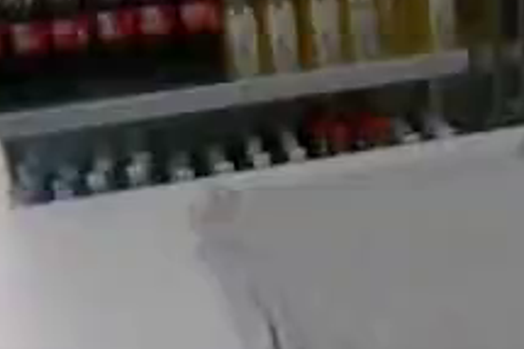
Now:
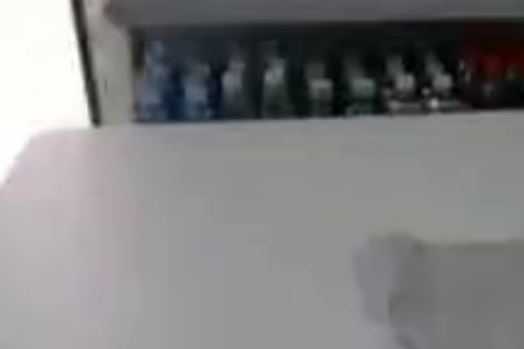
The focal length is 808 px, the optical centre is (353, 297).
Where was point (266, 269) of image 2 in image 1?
[12, 322]
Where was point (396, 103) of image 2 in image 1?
hidden
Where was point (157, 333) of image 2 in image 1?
out of view
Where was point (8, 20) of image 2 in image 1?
out of view
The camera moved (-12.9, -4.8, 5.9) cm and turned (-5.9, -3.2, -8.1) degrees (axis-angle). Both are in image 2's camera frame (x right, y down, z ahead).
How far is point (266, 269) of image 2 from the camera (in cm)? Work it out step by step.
In image 1: (12, 322)
Lens distortion: small
Corrected for the turn = (12, 322) rotated by (5.9, 3.2, 8.1) degrees = (68, 195)
Shift in x = 68 - 266 = -198 px
Pixels from centre = 68 - 353 = -285 px
Depth = (focal length * move right - pixels from centre * move ahead) / shift = (808 * (-12.9) - (-285) * 5.9) / (-198) = (-10423.2 - (-1681.5)) / (-198) = -8741.7 / (-198) = 44.2 cm
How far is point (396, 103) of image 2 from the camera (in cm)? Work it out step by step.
In image 1: hidden, so can't triangulate
Depth by eye: about 140.2 cm
